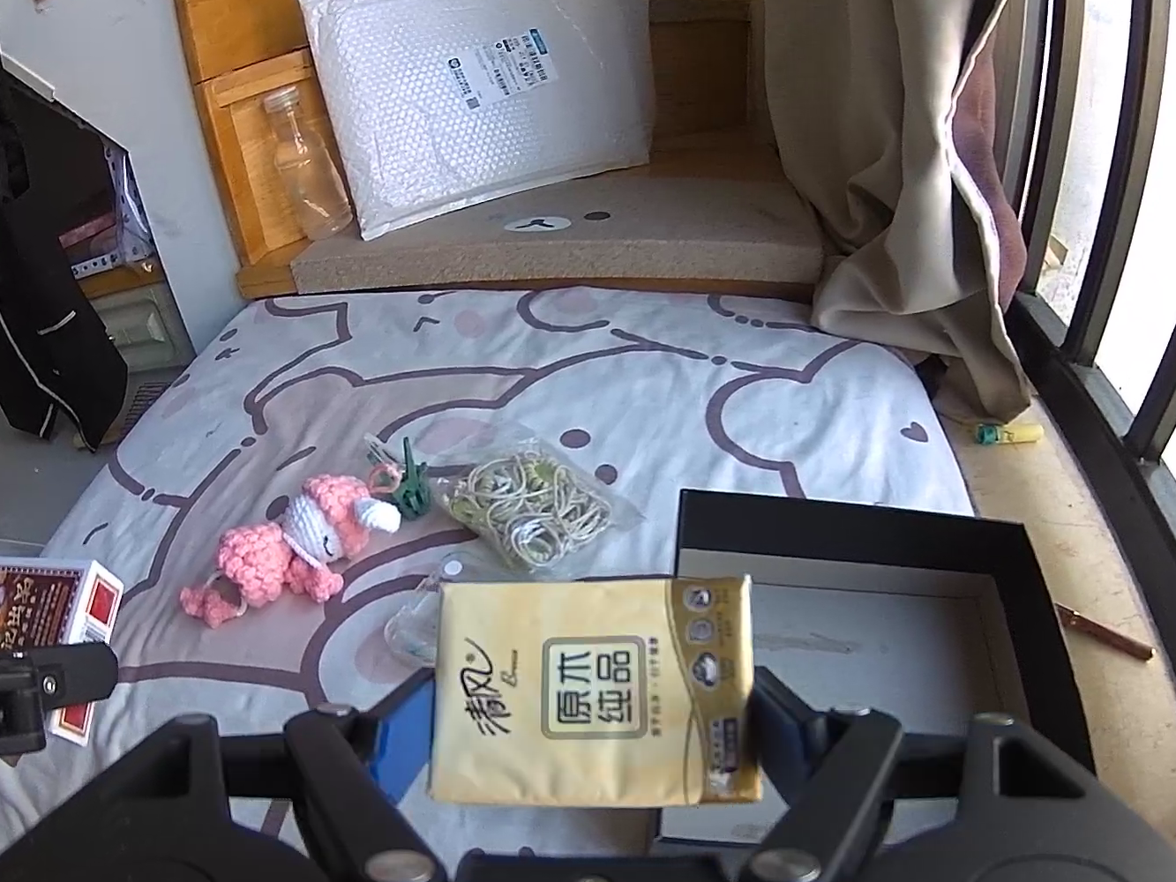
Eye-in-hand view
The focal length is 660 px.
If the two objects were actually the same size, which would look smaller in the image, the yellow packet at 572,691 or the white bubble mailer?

the white bubble mailer

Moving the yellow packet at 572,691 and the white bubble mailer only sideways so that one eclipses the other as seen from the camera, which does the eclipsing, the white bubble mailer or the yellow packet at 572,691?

the yellow packet

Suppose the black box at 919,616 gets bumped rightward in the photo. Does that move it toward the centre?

no

